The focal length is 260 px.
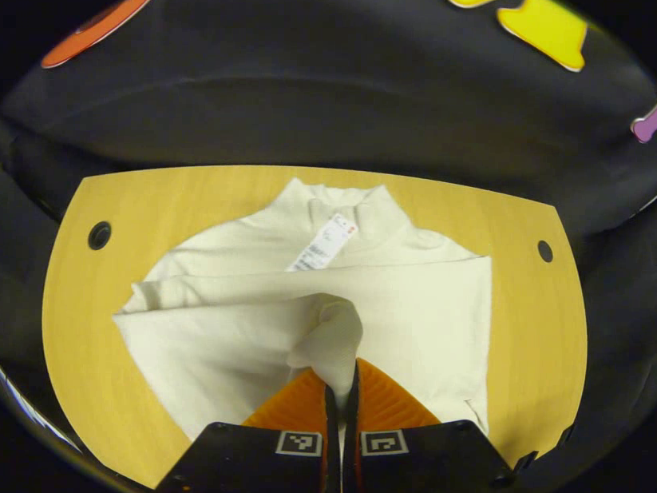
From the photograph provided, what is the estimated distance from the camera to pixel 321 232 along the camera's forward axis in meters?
0.327

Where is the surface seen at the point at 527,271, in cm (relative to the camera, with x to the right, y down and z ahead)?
(34.3, 4.5, 34.3)

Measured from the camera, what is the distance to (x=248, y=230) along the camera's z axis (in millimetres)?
318

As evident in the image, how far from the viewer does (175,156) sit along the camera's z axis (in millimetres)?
319

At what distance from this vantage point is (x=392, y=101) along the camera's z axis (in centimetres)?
24.6

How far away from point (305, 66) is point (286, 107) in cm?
6.5

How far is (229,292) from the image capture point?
0.906ft

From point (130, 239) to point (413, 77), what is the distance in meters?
0.443

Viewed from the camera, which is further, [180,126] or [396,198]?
[396,198]

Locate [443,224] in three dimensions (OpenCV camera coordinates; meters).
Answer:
(0.177, -0.041, 0.365)

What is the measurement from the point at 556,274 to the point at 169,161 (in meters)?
0.728

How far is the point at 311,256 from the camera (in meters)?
0.310

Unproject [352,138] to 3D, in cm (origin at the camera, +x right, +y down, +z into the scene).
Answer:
(2.9, -16.2, 31.0)

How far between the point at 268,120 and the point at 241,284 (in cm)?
22.8

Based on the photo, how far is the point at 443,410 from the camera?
22.9 cm

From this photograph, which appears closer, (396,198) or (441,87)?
(441,87)

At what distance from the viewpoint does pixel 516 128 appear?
0.253m

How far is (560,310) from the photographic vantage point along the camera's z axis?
0.315 m

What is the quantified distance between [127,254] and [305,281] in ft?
0.900

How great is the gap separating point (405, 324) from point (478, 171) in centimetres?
30.4

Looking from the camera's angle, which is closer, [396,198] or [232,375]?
[232,375]
